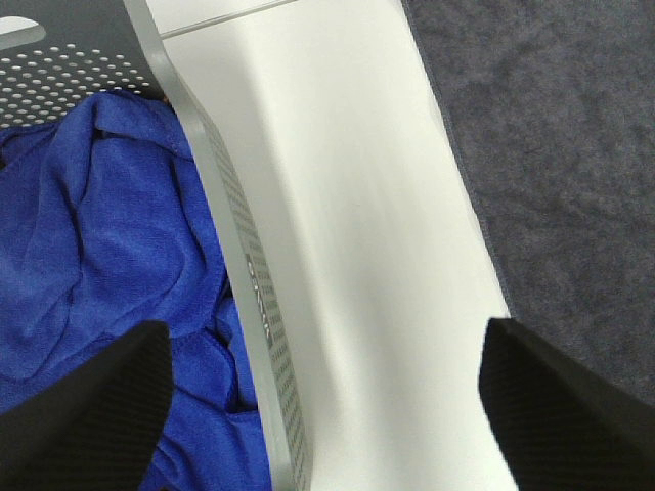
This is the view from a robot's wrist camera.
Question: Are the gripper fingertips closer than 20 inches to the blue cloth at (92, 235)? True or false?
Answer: true

